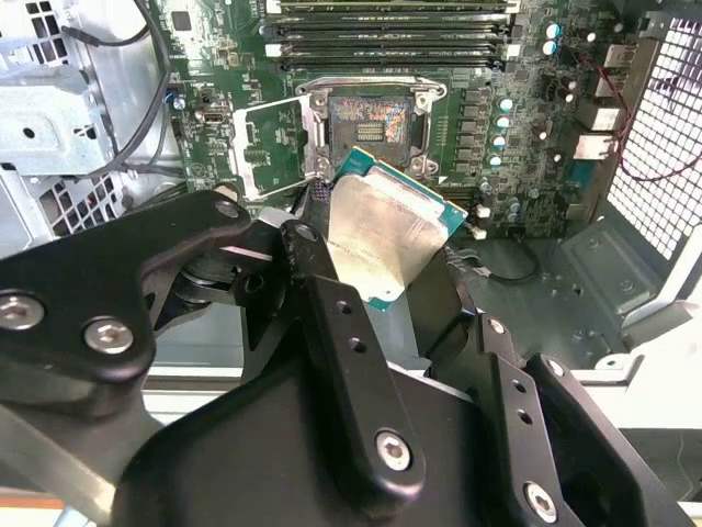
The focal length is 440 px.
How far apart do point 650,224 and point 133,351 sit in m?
0.29

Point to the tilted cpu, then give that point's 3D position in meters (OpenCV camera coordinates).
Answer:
[384,235], at (0.012, -0.009, 0.147)

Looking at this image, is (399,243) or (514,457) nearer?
(514,457)

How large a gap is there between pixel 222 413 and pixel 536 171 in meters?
0.32

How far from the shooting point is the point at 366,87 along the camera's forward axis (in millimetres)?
293

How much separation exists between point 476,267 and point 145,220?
0.946 feet

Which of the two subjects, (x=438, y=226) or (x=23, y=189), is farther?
(x=23, y=189)

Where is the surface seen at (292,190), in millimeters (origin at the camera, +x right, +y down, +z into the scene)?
(-44, -55, 341)

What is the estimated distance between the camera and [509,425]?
0.259 feet

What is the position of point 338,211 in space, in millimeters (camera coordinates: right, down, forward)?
(-3, -16, 143)

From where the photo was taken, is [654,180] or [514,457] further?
[654,180]

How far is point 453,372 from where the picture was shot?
10.9 centimetres

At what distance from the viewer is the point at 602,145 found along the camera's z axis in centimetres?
28.5

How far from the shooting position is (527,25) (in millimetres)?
269

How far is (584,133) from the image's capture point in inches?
11.18

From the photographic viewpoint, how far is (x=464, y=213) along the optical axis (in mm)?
145

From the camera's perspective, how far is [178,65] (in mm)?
289
